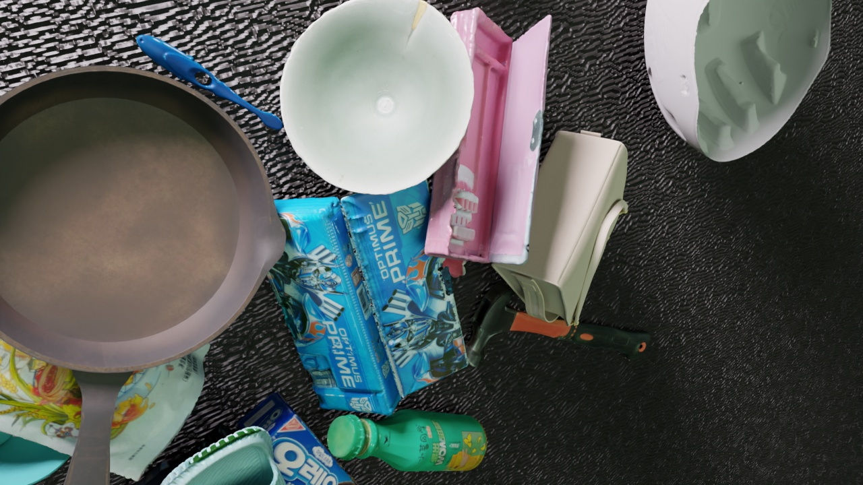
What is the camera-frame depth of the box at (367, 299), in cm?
60.2
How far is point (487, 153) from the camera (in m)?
0.532
